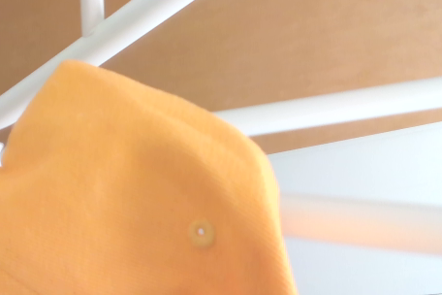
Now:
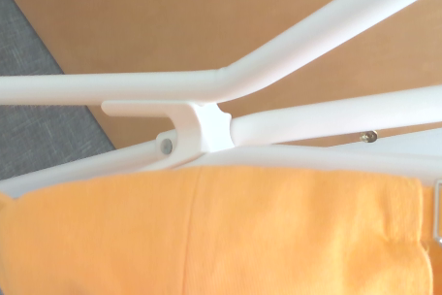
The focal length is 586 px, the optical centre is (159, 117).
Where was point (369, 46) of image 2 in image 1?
[234, 75]
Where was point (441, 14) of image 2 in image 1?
[292, 48]
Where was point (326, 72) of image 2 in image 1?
[197, 98]
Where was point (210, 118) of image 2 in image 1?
out of view
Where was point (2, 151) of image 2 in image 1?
out of view
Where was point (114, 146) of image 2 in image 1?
out of view
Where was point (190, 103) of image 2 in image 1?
out of view
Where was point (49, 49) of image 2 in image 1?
out of view
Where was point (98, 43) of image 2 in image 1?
out of view
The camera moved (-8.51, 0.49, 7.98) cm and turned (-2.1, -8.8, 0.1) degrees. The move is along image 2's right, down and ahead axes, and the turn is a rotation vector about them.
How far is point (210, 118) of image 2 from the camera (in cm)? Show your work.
In image 1: out of view, so can't triangulate
Depth by eye ~ 31.4 cm
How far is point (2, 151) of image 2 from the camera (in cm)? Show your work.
In image 1: out of view, so can't triangulate
Depth by eye ~ 171.2 cm
